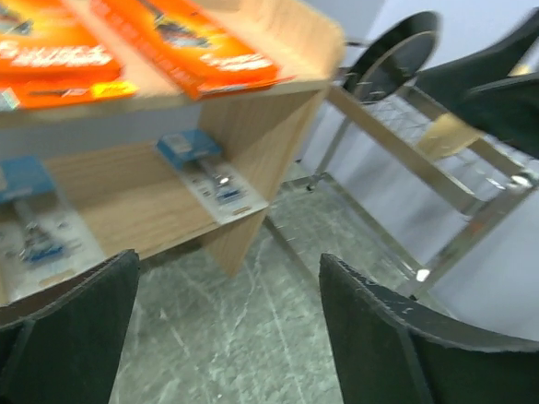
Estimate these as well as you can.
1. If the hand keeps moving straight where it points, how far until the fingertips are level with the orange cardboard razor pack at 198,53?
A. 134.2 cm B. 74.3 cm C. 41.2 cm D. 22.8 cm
D
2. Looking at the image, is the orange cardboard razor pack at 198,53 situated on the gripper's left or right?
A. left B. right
A
